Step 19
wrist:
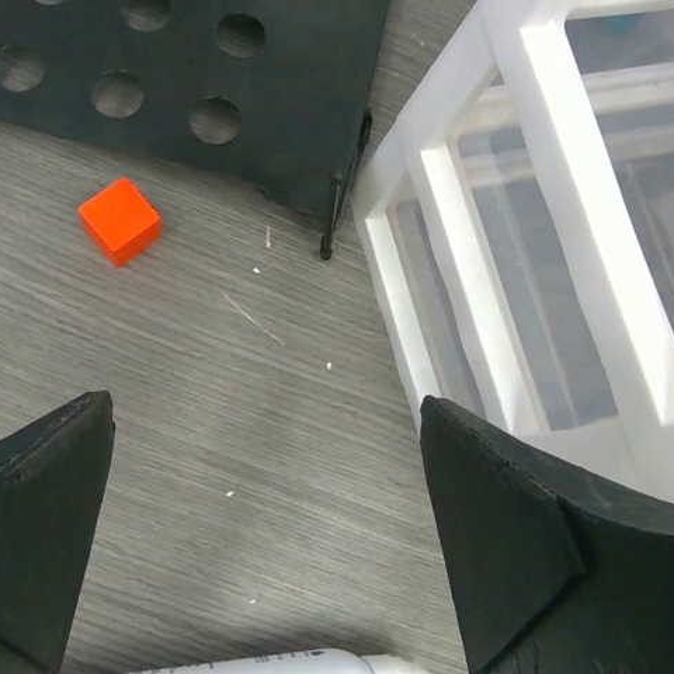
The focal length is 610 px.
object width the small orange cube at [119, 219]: 28 mm.
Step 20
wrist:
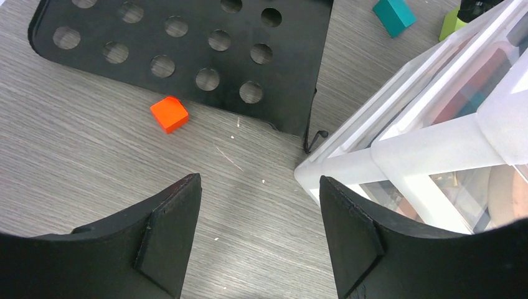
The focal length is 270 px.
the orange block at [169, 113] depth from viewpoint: 243 mm.
